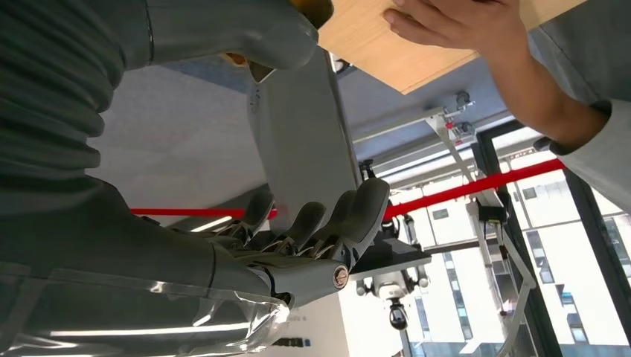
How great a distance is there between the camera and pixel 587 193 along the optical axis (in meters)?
2.727
